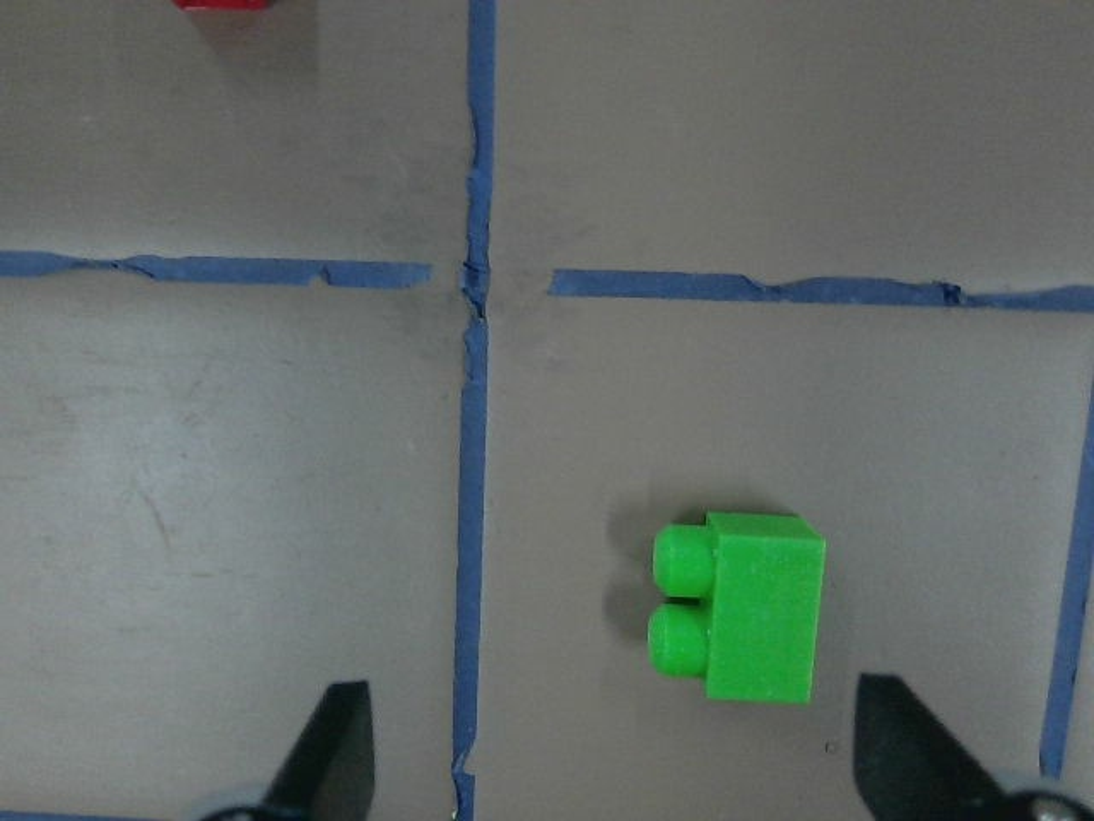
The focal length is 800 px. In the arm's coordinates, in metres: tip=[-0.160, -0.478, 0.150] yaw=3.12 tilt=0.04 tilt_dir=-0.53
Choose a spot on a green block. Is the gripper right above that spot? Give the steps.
Green block: at (742, 573)
Going straight down, the gripper lands at: (597, 521)
Offset right in the picture ≈ 0.051 m
Offset up in the picture ≈ -0.012 m
Picture right, in the arm's axes = (cos(yaw), sin(yaw)) = (cos(3.12), sin(3.12)) = (-1.000, 0.022)
Picture up, in the arm's axes = (-sin(yaw), cos(yaw)) = (-0.022, -1.000)
Move = offset right × picture right + offset up × picture up = 0.051 × (-1.000, 0.022) + (-0.012) × (-0.022, -1.000) = (-0.051, 0.013) m
New position = tip + move = (-0.160, -0.478) + (-0.051, 0.013) = (-0.211, -0.465) m
Distance to move = √((-0.051)² + 0.013²) = 0.053 m
Lined up (within 0.02 m)? 0.053 ≥ 0.02, so no
